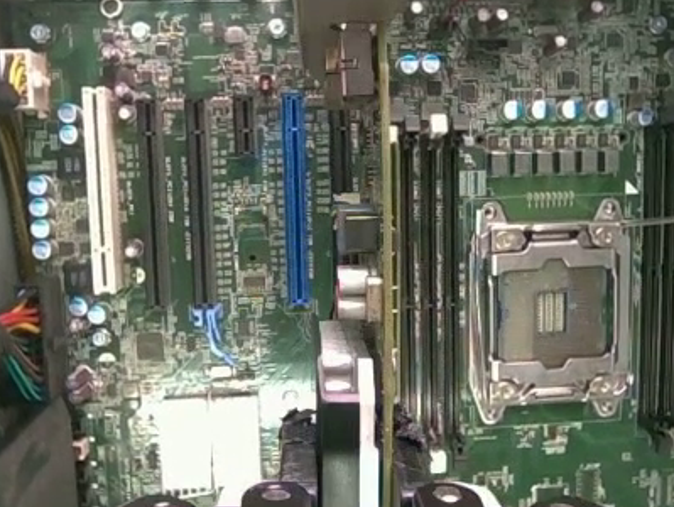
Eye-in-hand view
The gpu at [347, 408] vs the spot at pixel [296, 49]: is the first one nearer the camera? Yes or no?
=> Yes.
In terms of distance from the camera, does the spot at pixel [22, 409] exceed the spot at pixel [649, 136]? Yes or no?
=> No.
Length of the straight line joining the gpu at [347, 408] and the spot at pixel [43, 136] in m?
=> 0.213
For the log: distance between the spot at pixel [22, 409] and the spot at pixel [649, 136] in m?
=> 0.290
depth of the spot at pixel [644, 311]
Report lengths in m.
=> 0.312
